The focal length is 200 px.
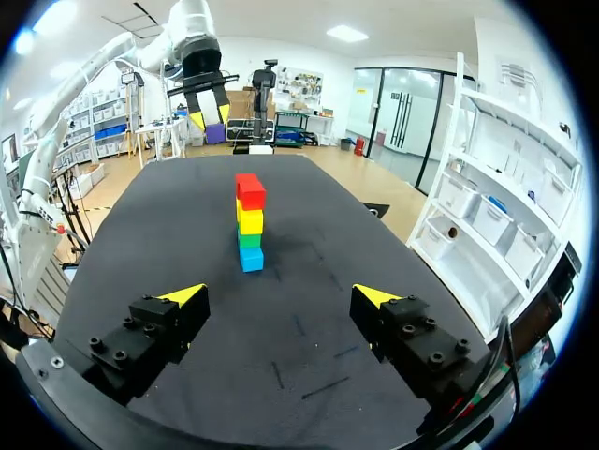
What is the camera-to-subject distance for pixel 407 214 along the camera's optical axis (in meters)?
2.25

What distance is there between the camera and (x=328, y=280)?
290 mm

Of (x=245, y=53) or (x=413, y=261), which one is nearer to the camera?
(x=413, y=261)

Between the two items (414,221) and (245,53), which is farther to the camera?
(245,53)

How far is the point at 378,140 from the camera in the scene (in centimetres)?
406.3

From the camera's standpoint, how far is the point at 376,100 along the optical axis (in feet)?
12.28

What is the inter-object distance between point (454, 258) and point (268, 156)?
1679 millimetres

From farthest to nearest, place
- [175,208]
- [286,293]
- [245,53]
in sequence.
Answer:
[245,53]
[175,208]
[286,293]

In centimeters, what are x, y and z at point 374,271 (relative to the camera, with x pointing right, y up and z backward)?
(15.5, -9.3, -31.4)

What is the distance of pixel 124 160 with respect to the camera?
285.8 cm

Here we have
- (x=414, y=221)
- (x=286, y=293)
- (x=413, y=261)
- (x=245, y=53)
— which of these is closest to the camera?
(x=286, y=293)

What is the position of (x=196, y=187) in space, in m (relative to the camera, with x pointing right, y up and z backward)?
(-0.249, 0.086, -0.500)

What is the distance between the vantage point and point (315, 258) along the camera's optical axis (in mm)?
330

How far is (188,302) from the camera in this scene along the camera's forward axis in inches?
3.11

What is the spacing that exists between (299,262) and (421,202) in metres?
3.24

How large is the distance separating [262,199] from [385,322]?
0.718 ft

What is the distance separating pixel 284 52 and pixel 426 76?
3.09 m

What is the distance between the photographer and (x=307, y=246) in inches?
13.95

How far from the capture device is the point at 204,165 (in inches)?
25.15

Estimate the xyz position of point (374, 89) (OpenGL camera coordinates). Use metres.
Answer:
(2.130, 3.109, -3.683)

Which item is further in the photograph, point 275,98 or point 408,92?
point 275,98

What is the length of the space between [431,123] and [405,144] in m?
0.81

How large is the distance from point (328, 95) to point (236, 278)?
17.255 feet
